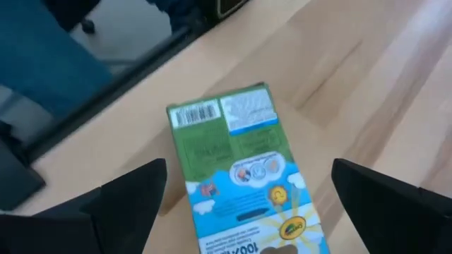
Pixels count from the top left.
Q1. Say how far the tool tip is from the crayon box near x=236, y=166. (Unit: centimetres) Format: JSON
A1. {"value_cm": 3.4}

